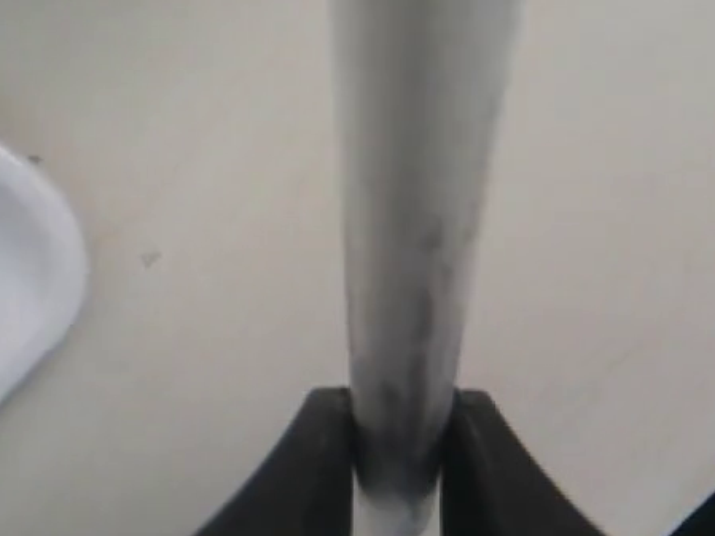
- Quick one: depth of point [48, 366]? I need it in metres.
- Approximately 0.198 metres.
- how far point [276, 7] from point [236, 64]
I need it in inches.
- Best guess: 0.6 inches.
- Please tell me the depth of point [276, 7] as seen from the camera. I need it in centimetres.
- It's 15.7 centimetres away.
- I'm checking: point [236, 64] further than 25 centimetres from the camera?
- No
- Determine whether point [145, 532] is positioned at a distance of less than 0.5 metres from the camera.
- Yes
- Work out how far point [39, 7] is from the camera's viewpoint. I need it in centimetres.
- It's 15.3 centimetres away.
